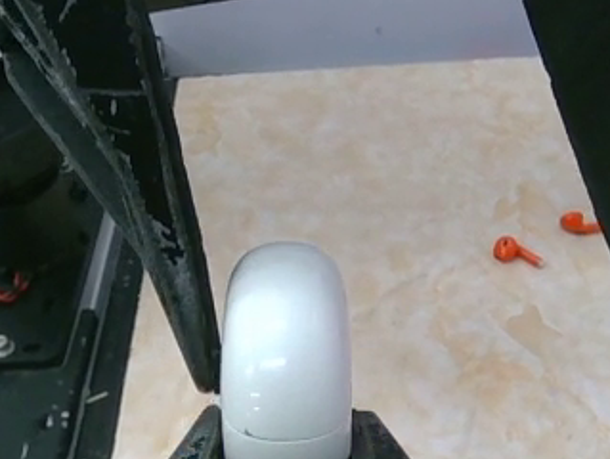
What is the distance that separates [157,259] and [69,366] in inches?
13.97

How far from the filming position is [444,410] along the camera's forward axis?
1.324 feet

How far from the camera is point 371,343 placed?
0.445 m

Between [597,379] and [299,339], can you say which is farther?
[597,379]

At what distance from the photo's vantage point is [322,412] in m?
0.110

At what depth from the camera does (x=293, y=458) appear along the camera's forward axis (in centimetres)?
10.7

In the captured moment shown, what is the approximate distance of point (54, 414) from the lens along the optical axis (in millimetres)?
417

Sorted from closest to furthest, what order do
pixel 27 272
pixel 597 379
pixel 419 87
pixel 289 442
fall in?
pixel 289 442 → pixel 597 379 → pixel 27 272 → pixel 419 87

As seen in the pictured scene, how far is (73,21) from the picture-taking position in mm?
102

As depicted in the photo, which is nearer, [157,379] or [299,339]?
[299,339]

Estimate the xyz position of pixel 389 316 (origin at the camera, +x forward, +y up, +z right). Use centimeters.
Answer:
(46.0, -5.4, 5.2)

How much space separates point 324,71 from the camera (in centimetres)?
69.2

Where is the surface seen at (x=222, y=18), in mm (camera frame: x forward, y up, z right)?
(739, 197, -77)

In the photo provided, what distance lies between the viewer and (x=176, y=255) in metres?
0.117

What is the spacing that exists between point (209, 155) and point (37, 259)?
0.550 ft

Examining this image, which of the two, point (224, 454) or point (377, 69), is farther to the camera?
point (377, 69)

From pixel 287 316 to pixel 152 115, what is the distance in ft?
0.118

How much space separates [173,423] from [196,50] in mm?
448

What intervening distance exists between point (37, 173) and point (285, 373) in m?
0.380

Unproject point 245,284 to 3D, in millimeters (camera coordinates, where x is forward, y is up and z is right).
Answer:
(121, -9, -10)

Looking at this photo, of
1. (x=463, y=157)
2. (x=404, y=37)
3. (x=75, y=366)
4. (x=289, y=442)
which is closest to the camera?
(x=289, y=442)

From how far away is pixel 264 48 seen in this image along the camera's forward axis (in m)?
0.755

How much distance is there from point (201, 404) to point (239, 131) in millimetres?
275
